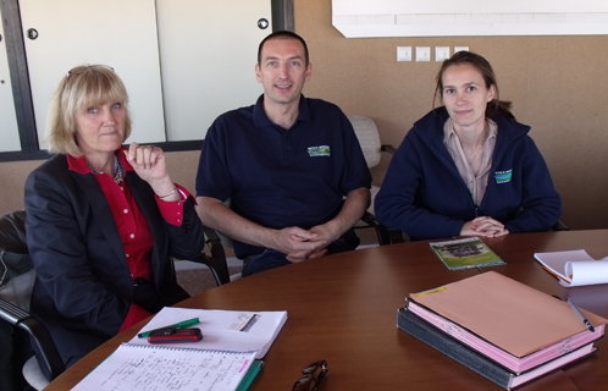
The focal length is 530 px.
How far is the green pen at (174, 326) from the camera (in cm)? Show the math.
Edges: (137, 336), (199, 320)
Real size parallel to the image plane ≈ 13.5 cm
Apparent size = √((199 − 137)² + (336 − 320)²) = 64 px
Distance from the camera = focal length × real size ÷ apparent size = 530 × 13.5 ÷ 64 = 111.8 cm
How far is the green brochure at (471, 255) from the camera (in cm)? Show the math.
Edges: (429, 243), (505, 263)
Real size parallel to the image plane ≈ 22.7 cm
Apparent size = √((505 − 429)² + (263 − 243)²) = 79 px
Distance from the camera = focal length × real size ÷ apparent size = 530 × 22.7 ÷ 79 = 152.3 cm
